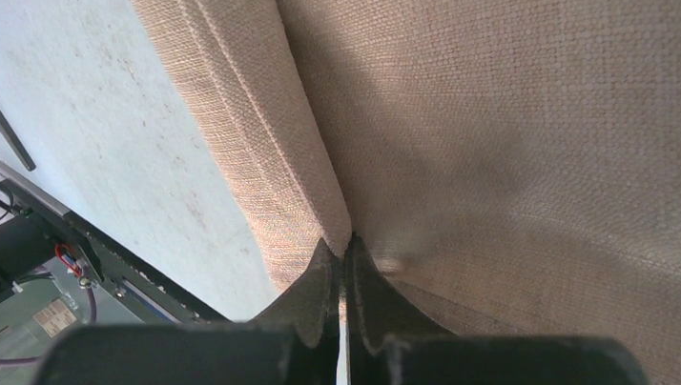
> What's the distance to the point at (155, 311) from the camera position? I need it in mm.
about 424 millimetres
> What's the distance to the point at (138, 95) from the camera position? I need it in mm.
about 204 millimetres
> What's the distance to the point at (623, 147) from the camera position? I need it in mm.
about 78 millimetres
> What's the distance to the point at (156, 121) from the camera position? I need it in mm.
about 207 millimetres
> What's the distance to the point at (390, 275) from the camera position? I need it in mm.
about 149 millimetres
